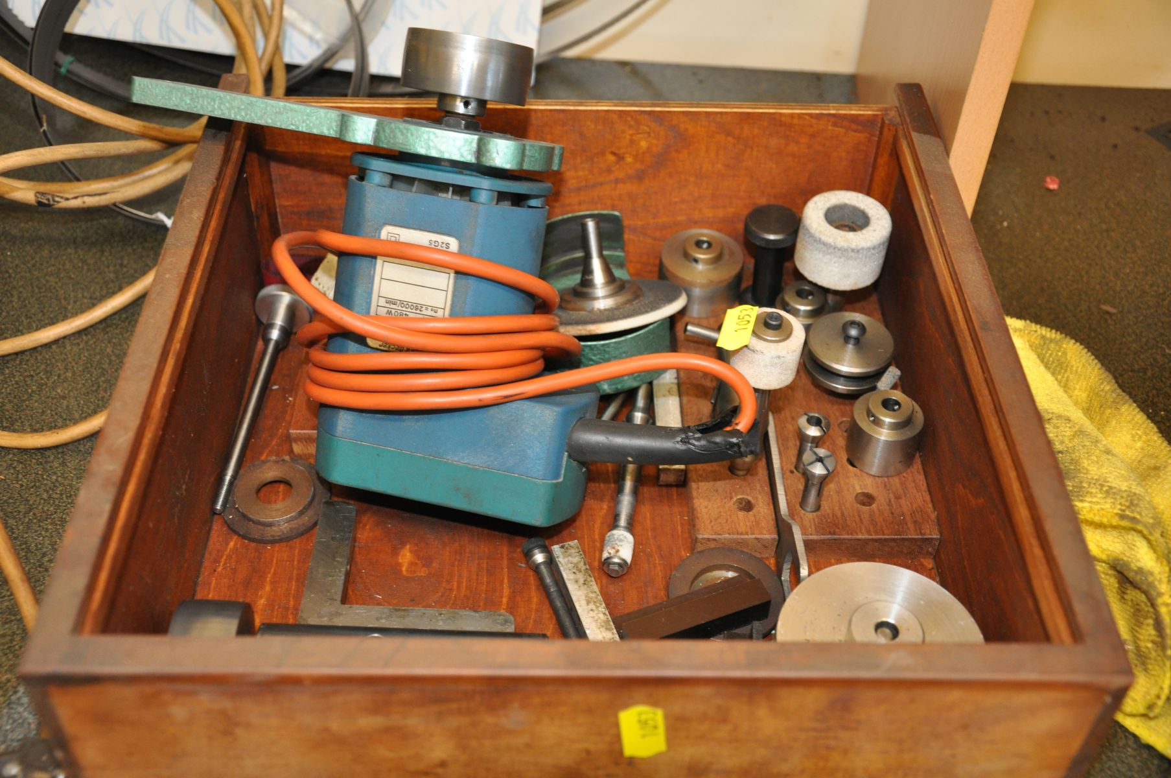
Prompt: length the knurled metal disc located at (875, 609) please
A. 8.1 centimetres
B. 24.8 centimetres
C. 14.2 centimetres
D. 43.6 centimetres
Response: A.

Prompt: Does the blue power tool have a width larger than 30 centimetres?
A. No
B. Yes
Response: A.

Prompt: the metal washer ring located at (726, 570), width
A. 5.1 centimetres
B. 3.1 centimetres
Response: A.

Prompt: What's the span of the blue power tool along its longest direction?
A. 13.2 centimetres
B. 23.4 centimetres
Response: B.

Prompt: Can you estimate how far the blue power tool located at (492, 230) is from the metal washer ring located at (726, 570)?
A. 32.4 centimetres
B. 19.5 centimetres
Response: B.

